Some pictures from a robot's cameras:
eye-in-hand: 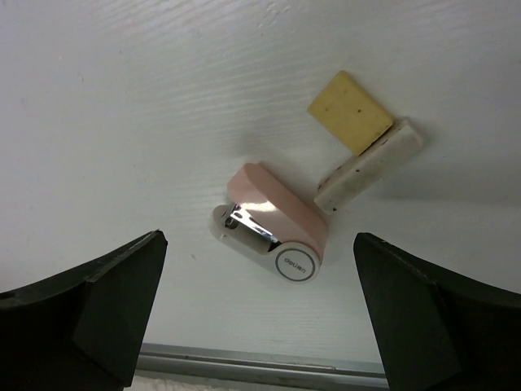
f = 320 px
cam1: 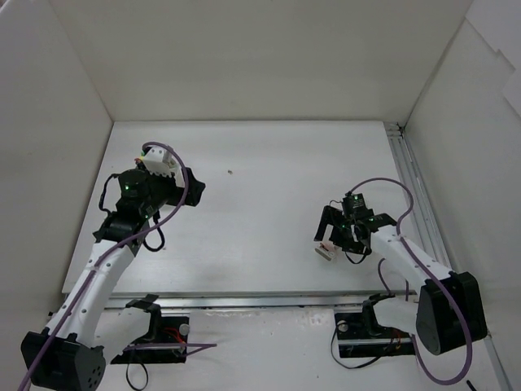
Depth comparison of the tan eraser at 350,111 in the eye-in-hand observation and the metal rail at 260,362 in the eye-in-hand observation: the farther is the metal rail.
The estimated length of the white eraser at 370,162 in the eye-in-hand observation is 5.4 cm.
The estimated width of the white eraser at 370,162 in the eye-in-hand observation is 1.4 cm.
